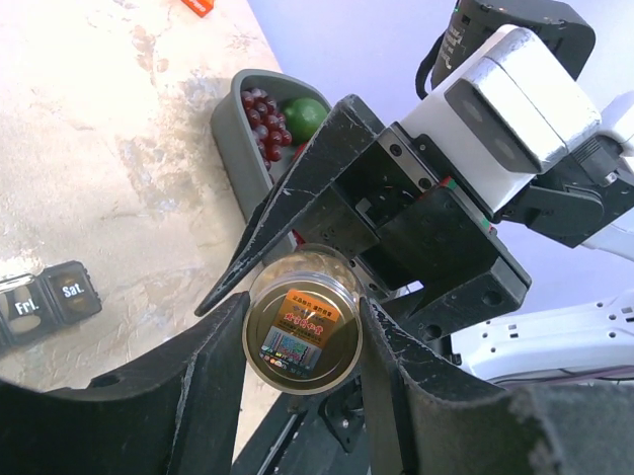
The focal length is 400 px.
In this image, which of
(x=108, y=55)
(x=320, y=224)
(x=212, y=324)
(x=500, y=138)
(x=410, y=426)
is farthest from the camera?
(x=108, y=55)

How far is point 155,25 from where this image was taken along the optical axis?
449 mm

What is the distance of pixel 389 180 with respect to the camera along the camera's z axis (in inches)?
7.55

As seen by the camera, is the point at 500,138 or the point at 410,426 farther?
the point at 500,138

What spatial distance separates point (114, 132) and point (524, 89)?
13.56 inches

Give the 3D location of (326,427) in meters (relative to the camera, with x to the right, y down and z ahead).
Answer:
(0.011, 0.219, 0.449)

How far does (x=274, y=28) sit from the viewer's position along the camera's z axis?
0.70 metres

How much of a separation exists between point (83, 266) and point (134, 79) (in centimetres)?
21.9

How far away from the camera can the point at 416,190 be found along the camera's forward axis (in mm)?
186

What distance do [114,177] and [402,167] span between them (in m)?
0.27

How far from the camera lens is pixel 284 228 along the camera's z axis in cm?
18.5

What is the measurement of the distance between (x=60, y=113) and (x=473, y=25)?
312mm

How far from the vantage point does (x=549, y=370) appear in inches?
15.83

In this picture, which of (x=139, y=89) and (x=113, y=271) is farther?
(x=139, y=89)

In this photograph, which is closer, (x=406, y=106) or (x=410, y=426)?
(x=410, y=426)

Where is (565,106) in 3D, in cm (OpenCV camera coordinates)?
(8.0, -4.2, 12.5)

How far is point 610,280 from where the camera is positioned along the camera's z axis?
622mm

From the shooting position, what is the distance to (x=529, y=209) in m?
0.24

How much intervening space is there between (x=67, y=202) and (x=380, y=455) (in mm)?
302

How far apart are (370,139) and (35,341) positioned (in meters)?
0.25

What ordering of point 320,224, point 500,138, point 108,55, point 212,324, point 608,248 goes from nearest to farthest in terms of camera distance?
point 212,324 < point 500,138 < point 320,224 < point 608,248 < point 108,55

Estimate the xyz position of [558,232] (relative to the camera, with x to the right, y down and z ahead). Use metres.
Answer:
(0.153, -0.003, 0.245)

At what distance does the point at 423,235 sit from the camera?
0.617 feet
